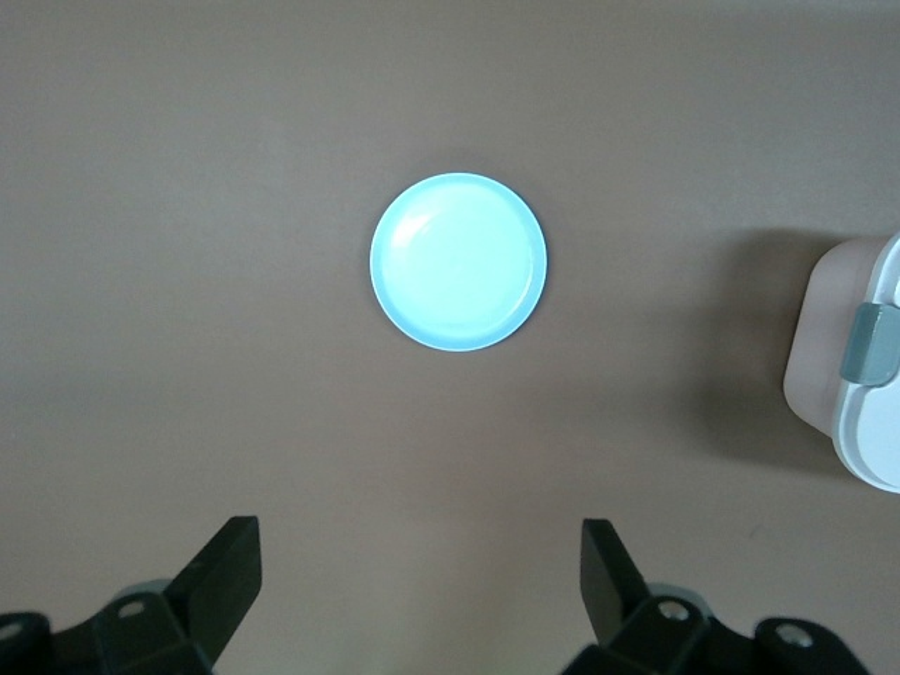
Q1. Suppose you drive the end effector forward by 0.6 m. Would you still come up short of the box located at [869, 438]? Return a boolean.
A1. False

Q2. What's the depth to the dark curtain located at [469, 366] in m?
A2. Can't see any dark curtain

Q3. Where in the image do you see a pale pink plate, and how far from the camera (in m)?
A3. No pale pink plate in view

